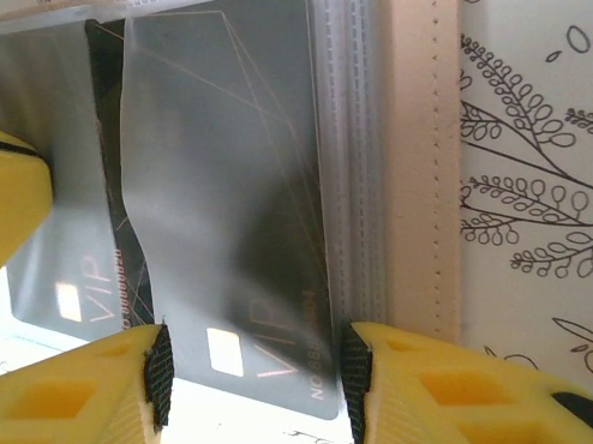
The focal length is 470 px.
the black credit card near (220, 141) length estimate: 87 millimeters
